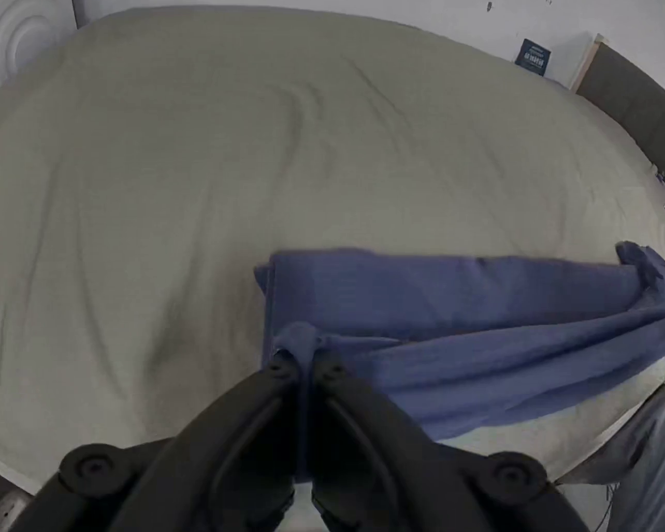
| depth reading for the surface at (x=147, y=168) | 0.221 meters |
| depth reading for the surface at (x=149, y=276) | 0.177 meters |
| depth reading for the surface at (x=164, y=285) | 0.176 meters |
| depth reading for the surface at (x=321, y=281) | 0.196 meters |
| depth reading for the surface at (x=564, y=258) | 0.264 meters |
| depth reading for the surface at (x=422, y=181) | 0.272 meters |
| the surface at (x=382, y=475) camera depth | 0.054 meters |
